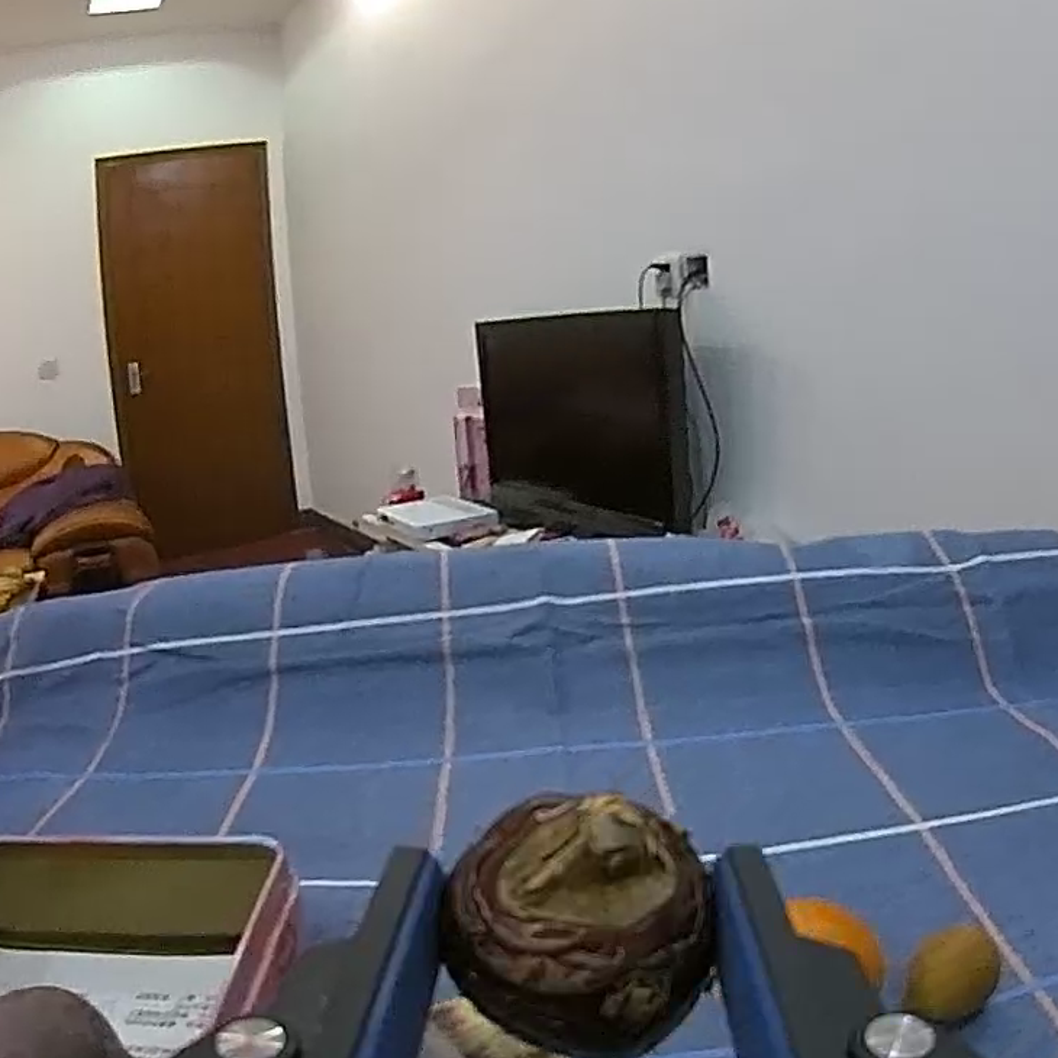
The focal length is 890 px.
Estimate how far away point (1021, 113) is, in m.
0.967
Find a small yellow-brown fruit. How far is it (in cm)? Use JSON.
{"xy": [958, 968], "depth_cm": 21.1}
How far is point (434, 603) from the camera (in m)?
0.442
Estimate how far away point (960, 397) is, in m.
1.225
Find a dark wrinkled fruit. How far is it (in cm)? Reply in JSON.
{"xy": [580, 909], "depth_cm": 10.7}
